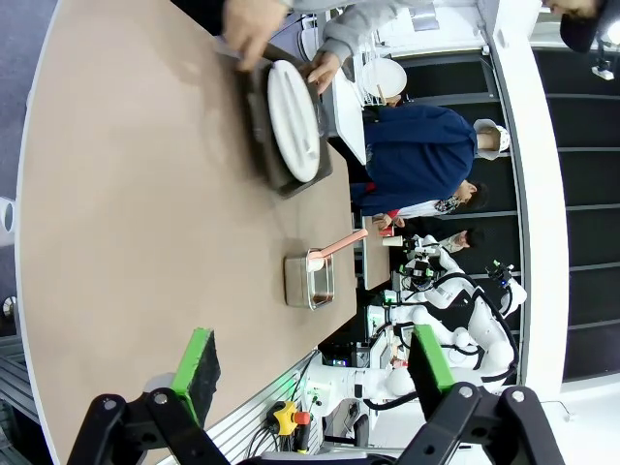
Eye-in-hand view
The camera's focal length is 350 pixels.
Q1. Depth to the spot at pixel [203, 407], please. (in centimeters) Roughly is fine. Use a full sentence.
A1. From where the picture was taken, the spot at pixel [203, 407] is about 12 cm away.

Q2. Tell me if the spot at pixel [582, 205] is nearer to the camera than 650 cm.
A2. yes

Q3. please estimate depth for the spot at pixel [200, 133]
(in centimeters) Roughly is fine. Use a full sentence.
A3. The range from the camera to the spot at pixel [200, 133] is 47 cm.

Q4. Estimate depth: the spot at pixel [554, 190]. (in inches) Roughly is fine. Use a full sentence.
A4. Seen from the camera, the spot at pixel [554, 190] lies at a depth of 133 in.

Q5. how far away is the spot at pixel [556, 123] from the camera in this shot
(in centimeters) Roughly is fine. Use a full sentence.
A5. From the viewpoint of this photo, the spot at pixel [556, 123] is 335 cm away.

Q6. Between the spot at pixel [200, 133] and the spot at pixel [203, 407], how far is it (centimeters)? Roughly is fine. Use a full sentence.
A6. The vector from the spot at pixel [203, 407] to the spot at pixel [200, 133] has a length of 42 cm.

